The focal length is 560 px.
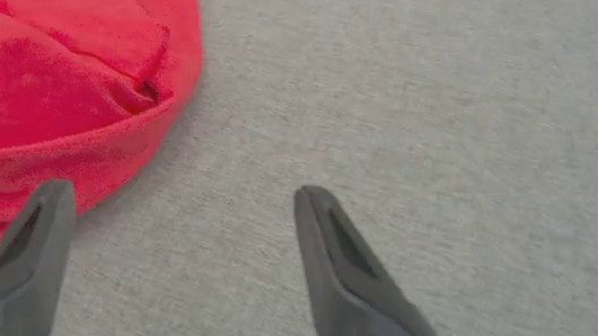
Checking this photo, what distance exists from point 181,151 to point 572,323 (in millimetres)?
140

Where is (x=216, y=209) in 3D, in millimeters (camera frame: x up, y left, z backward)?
(-15, 30, -206)

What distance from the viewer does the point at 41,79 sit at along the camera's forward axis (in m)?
0.190

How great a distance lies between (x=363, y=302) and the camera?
8.6 centimetres

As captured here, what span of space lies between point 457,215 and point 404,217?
0.017 metres

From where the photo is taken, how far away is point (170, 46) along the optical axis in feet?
0.807

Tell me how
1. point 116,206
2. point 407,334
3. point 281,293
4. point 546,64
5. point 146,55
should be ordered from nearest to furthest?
point 407,334, point 281,293, point 116,206, point 146,55, point 546,64

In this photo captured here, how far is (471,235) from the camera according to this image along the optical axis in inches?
7.94

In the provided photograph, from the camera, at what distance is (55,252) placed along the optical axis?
8.9 centimetres

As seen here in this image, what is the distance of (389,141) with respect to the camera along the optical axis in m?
0.230

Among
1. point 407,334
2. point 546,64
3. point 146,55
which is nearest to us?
point 407,334

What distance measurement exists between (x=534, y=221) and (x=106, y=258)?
14.4cm

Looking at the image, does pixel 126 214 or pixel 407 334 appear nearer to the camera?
pixel 407 334

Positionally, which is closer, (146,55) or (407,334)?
(407,334)

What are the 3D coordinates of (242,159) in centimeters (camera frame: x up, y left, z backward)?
(0.3, 2.2, -22.2)

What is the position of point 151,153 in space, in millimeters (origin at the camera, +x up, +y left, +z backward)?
(5, 58, -215)

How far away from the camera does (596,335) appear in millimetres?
181

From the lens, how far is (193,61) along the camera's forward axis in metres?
0.242

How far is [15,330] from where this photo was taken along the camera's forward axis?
74 mm

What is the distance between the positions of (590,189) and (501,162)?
1.10 inches

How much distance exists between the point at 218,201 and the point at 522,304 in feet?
0.330

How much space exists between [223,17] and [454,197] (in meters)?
0.149

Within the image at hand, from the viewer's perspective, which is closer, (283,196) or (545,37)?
(283,196)
